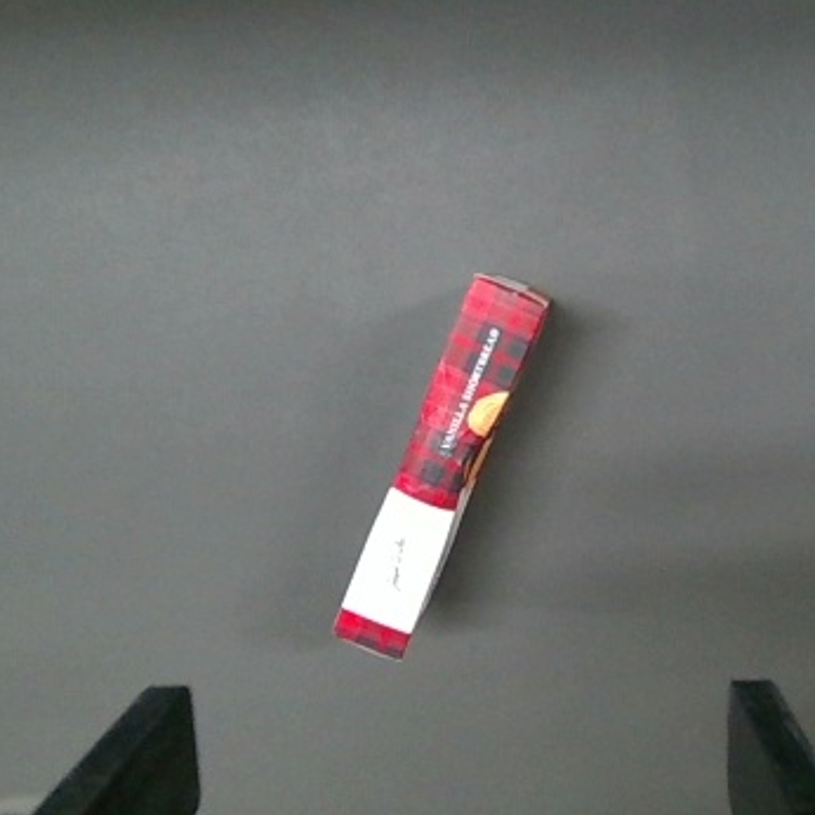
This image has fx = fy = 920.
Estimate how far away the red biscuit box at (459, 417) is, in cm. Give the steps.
Actual size ≈ 21.5 cm
Edges: (365, 647), (515, 283)
Size in pixels = √((515 − 365)² + (647 − 283)²) = 394 px
Distance = focal length × actual size ÷ size in pixels = 920 × 21.5 ÷ 394 = 50.2 cm
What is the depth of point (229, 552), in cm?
57.7
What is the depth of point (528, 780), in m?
0.591
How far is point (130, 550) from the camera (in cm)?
57.8
